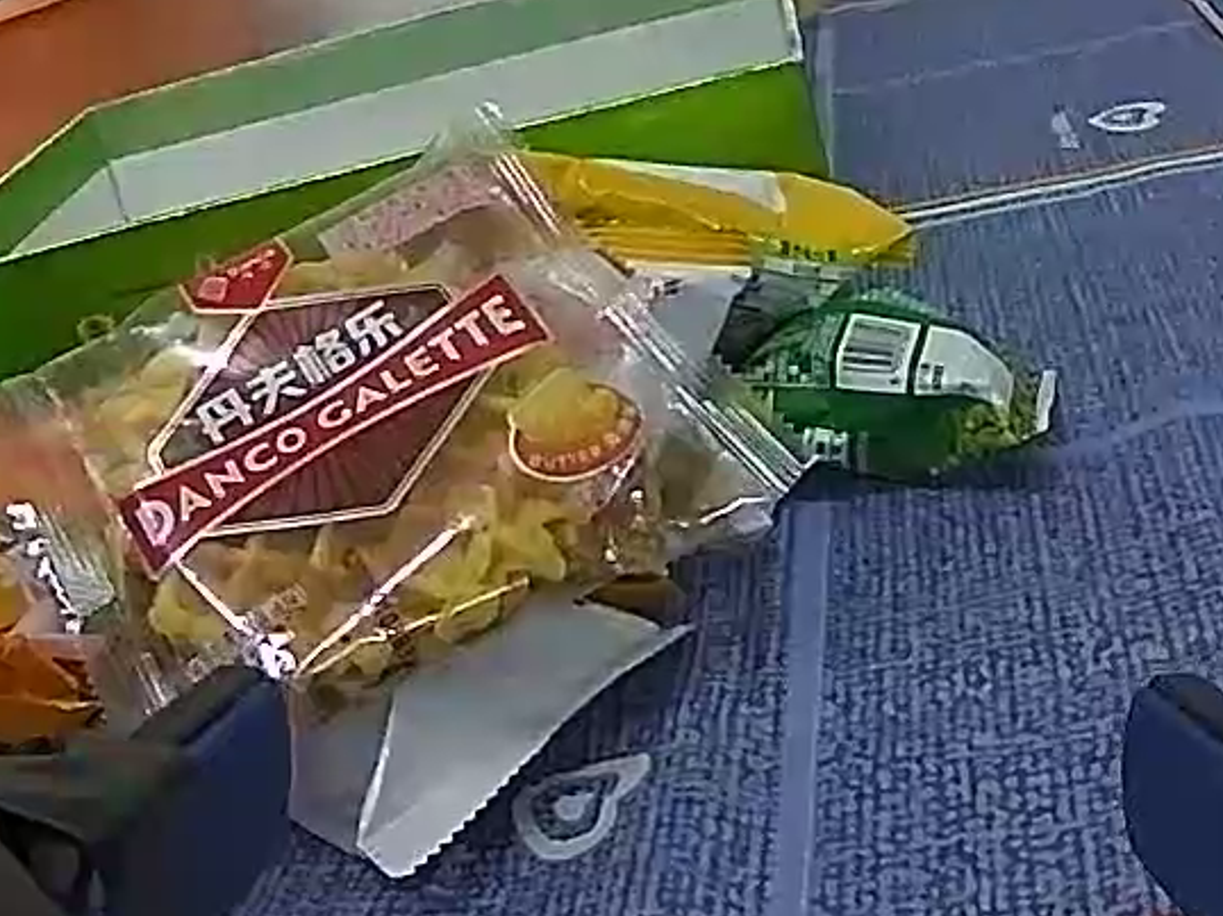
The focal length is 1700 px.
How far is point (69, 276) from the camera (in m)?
0.43
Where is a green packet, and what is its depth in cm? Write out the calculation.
Pixel: (889, 392)
Opposite edges: (777, 332), (1002, 456)
Size in the image = √((1002 - 777)² + (456 - 332)²) = 257 px
Physical size ≈ 5.3 cm
Distance from the camera = focal length × physical size / size in the image = 1700 × 5.3 / 257 = 35.1 cm
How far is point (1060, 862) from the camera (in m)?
0.23
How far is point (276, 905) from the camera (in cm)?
25.8
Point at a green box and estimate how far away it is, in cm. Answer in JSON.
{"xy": [94, 248], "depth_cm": 42.5}
